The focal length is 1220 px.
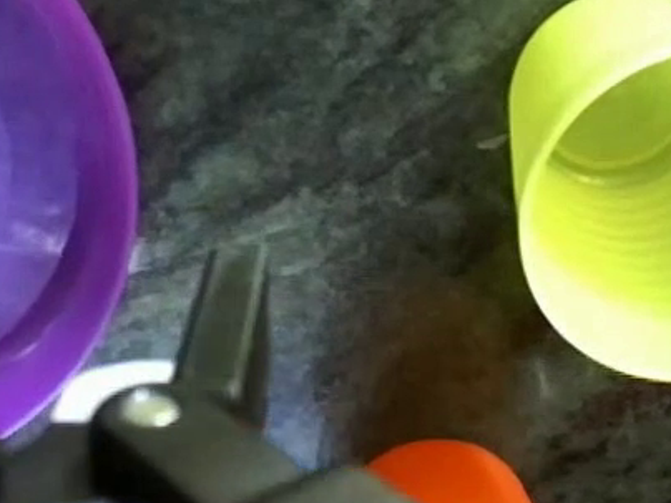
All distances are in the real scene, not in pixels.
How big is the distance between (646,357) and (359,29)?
0.112 meters

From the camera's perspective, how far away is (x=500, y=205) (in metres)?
0.335

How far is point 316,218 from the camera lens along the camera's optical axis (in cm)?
33.6

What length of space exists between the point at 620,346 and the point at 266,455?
171mm

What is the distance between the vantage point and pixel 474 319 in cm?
35.1

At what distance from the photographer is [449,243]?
0.340 metres

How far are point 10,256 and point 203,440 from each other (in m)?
0.235

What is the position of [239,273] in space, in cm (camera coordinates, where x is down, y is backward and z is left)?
(0.3, -14.9, 1.2)

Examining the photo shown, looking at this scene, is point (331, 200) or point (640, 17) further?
point (331, 200)

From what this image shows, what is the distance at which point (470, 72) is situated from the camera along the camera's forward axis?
31.8 centimetres

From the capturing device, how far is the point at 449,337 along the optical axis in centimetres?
35.3

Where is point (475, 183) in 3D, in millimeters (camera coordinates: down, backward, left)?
(-19, -332, -39)

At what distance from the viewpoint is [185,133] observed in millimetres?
324

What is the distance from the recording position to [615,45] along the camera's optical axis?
254 millimetres

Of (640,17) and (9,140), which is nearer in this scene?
(640,17)

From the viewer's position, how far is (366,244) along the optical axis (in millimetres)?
339

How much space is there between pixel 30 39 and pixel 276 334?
10.8 cm

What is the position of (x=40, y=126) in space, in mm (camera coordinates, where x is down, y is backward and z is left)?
(-33, -319, 77)

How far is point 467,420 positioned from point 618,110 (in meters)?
0.105

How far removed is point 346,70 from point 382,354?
3.42 inches
